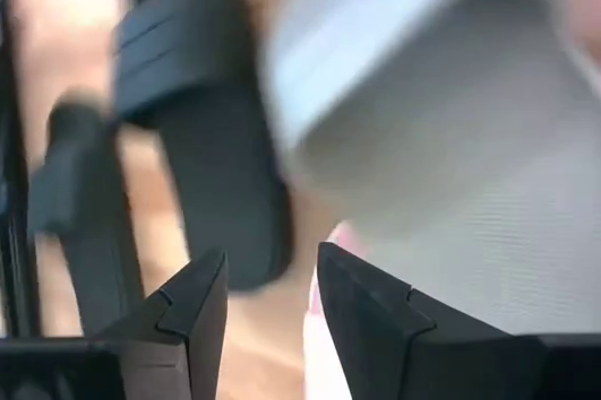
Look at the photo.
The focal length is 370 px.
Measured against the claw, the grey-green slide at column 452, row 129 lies right.
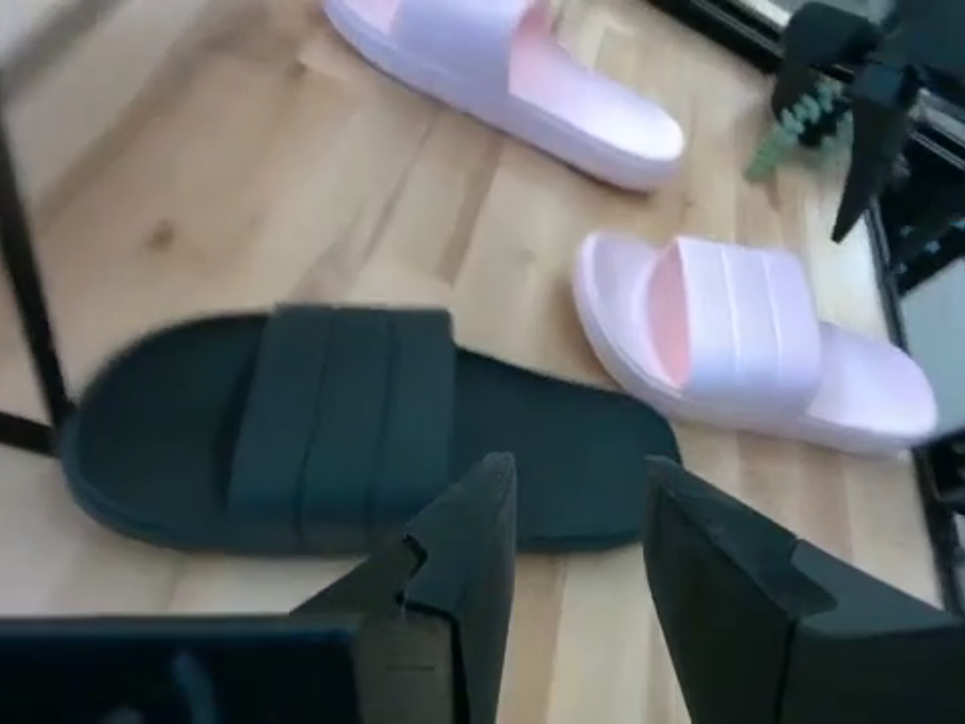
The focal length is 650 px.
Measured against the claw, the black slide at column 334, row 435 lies left.
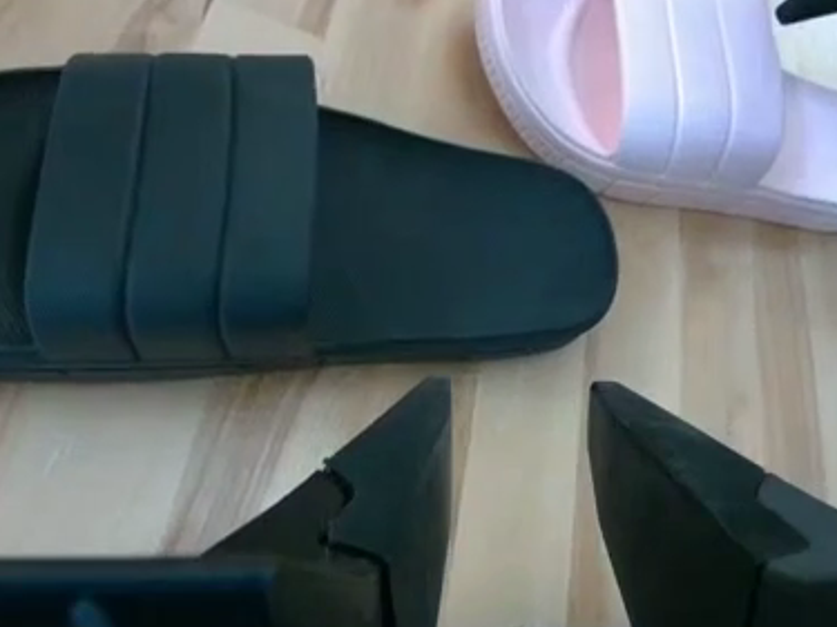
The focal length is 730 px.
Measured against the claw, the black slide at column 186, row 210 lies left.
